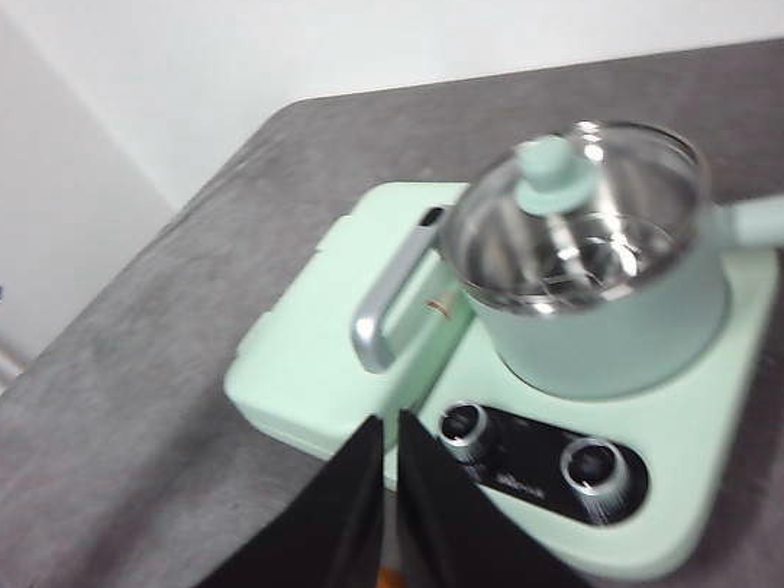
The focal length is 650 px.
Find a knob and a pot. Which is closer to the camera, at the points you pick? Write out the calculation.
Knob: pixel (593, 465), depth ~ 35.1 cm
Pot: pixel (586, 241), depth ~ 43.5 cm
Comparison: 35.1 < 43.5
Closer: knob
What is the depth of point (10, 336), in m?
1.515
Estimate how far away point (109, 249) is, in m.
1.657
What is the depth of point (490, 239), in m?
0.444
